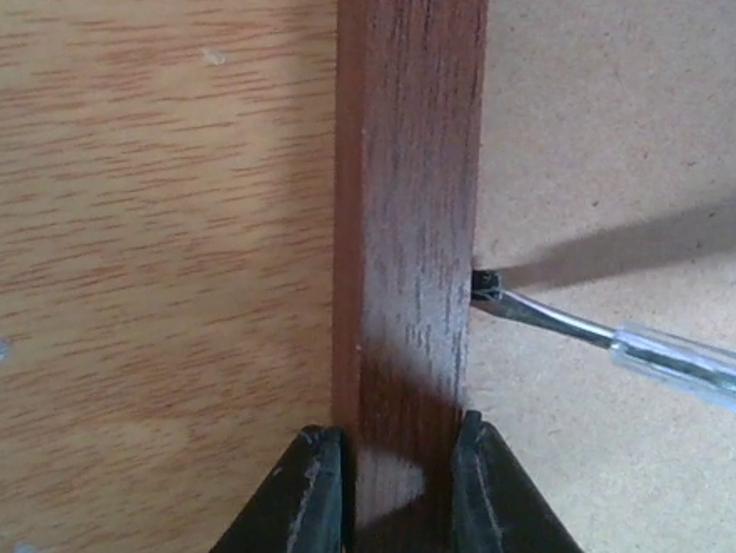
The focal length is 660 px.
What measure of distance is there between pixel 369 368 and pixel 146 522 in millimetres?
41

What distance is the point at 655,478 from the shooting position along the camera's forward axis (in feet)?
0.382

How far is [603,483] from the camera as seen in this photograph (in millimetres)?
113

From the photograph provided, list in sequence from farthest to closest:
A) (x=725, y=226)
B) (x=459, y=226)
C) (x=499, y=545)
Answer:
(x=725, y=226) → (x=459, y=226) → (x=499, y=545)

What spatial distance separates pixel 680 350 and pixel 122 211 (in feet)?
0.284

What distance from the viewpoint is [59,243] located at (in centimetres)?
8.3

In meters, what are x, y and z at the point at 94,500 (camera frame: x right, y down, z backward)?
(-0.038, 0.031, -0.095)

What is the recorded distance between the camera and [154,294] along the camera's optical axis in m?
0.088

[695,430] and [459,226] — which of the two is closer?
[459,226]

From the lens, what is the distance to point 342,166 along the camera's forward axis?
0.280 feet

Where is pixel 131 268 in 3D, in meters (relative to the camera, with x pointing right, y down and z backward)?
(-0.031, -0.001, -0.087)

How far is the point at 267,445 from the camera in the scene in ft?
0.326

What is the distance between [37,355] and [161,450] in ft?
0.070

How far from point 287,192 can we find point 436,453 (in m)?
0.041

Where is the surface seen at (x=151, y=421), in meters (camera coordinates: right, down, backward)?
(-0.030, 0.020, -0.093)

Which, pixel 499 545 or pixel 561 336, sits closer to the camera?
pixel 499 545

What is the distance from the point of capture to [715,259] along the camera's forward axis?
10.6 centimetres

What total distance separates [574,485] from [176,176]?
8.1 centimetres

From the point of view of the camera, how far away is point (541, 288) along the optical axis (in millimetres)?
98

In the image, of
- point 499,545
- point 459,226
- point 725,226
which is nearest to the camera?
point 499,545

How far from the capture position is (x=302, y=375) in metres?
0.098

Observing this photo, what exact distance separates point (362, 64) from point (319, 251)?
0.091ft

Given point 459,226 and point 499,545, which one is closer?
point 499,545
